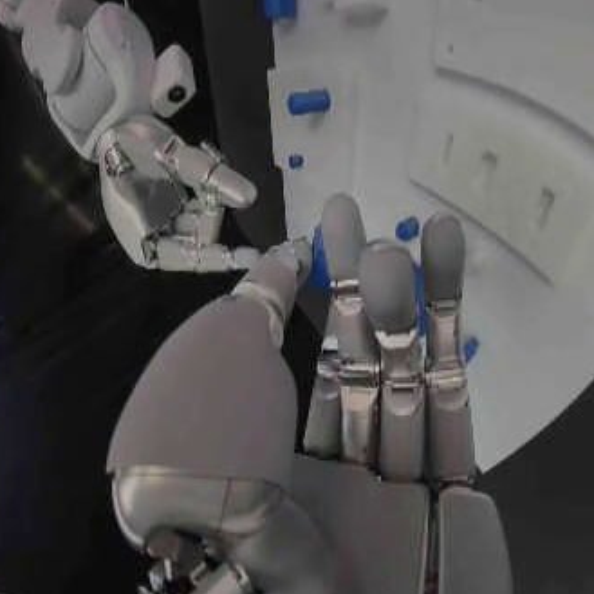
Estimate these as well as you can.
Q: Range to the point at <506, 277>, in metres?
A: ~0.122 m
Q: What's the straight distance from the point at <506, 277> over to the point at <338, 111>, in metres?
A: ~0.167 m
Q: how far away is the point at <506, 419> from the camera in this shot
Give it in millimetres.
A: ~144 mm
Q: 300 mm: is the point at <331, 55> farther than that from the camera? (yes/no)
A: no
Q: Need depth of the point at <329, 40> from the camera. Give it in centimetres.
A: ~17.2 cm
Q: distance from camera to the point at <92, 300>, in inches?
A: ~40.6 in
